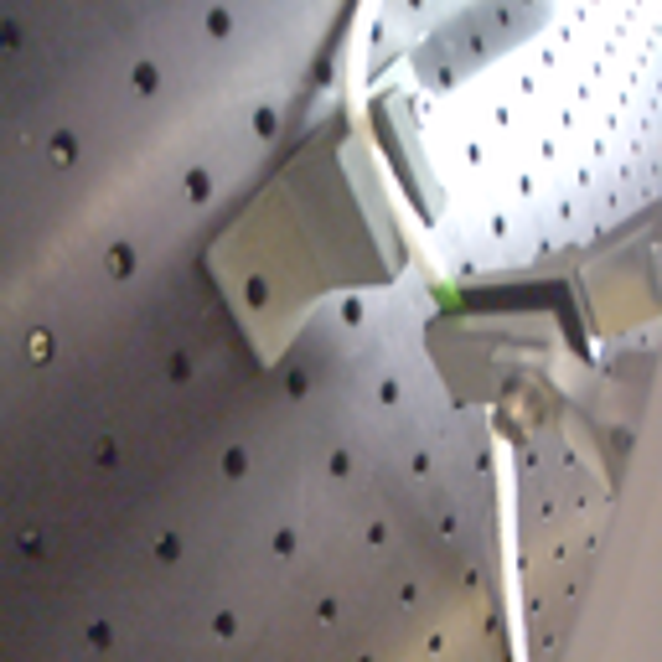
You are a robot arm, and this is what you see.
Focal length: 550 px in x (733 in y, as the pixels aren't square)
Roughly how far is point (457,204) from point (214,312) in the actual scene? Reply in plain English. 9.7 cm or so.
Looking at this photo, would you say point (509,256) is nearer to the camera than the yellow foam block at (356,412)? There isn't a yellow foam block in this view.
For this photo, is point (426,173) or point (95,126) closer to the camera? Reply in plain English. Closer: point (95,126)
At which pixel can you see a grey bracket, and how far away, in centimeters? (297,245), 14.6 cm
